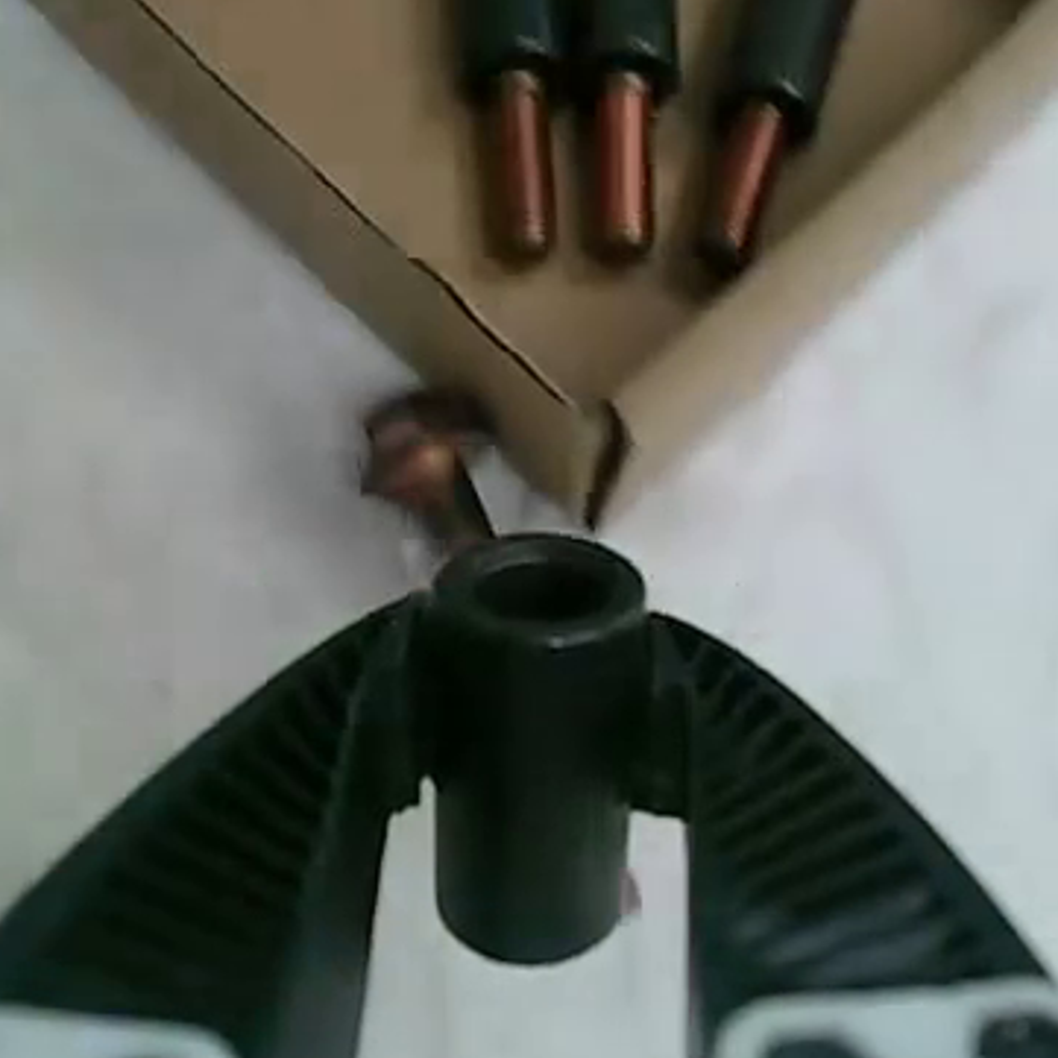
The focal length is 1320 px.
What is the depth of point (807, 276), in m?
0.19
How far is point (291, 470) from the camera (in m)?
0.20
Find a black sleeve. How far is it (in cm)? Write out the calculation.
Location: (534, 757)
Edge pixels: (542, 534), (542, 962)
Apparent size = 962 − 534 = 428 px
Physical size ≈ 4.1 cm
Distance from the camera = focal length × physical size / apparent size = 1320 × 4.1 / 428 = 12.6 cm
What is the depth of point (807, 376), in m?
0.21
